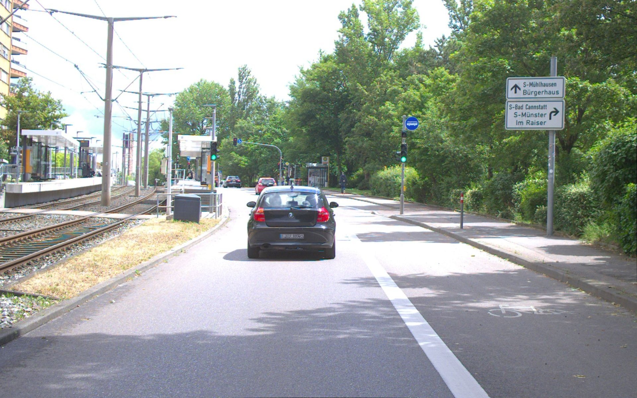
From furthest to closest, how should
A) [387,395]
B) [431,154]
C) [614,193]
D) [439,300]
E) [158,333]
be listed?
[431,154] > [614,193] > [439,300] > [158,333] > [387,395]

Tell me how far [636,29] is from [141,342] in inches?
422

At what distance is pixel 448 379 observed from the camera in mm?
8843

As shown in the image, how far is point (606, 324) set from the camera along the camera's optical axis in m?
12.4

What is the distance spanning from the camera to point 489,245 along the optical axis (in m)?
25.7

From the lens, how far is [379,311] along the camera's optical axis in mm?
13384

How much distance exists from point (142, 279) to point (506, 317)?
634 cm

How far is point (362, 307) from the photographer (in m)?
13.8

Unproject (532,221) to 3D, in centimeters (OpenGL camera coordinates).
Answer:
(692, -83, -3638)

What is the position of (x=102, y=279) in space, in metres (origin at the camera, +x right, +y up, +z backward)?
(-2.97, -1.17, -15.77)

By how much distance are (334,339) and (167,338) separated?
1631 millimetres

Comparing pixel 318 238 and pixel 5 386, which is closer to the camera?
pixel 5 386

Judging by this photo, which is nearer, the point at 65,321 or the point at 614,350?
the point at 614,350

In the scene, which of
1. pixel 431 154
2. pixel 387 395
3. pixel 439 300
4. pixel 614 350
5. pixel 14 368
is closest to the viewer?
pixel 387 395

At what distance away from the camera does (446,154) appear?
58097mm

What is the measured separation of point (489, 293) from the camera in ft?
51.6

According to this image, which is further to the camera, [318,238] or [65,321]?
[318,238]

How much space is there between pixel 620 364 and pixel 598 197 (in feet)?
60.3

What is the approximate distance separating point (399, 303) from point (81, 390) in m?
6.69

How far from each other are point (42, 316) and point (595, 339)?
18.7 ft

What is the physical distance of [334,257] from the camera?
21300 mm

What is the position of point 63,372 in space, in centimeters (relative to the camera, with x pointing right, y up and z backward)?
(-196, -137, -881)

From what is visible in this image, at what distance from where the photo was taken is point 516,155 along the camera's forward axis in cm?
4063
